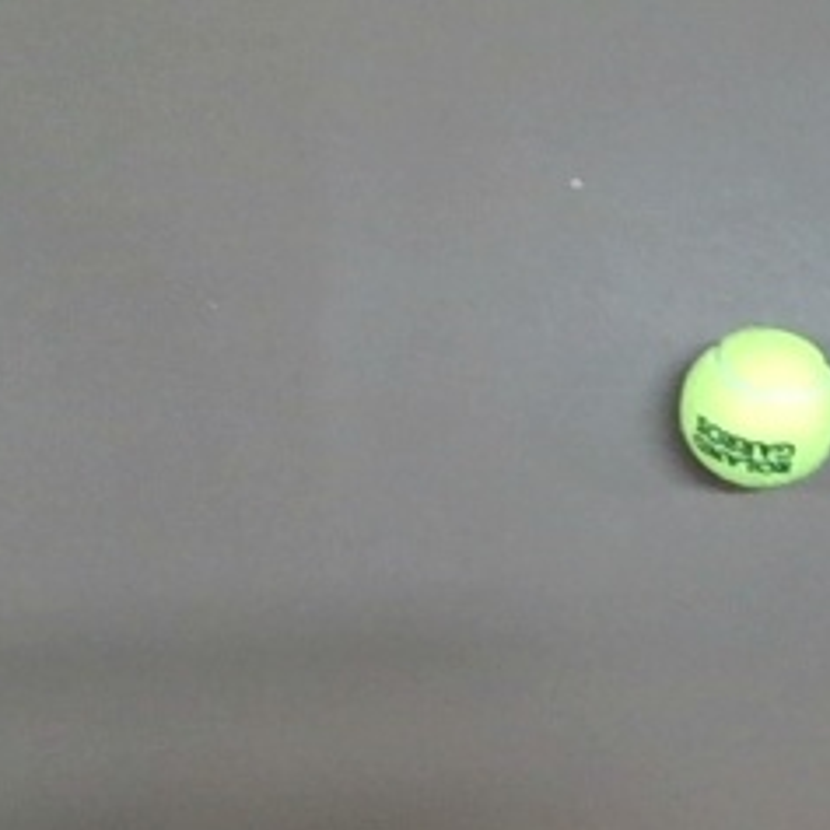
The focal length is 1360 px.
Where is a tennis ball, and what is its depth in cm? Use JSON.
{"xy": [761, 400], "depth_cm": 55.5}
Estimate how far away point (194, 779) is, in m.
0.62
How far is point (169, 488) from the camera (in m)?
0.61
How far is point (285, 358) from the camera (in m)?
0.60
